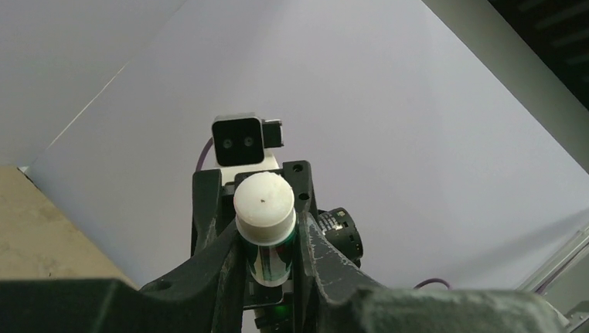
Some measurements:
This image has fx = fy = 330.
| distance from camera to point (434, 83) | 75.2 centimetres |
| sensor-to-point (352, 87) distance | 76.2 centimetres |
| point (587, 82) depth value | 212.8 centimetres |
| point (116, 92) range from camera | 78.9 centimetres |
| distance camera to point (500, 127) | 75.1 centimetres |
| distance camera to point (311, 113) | 77.0 centimetres |
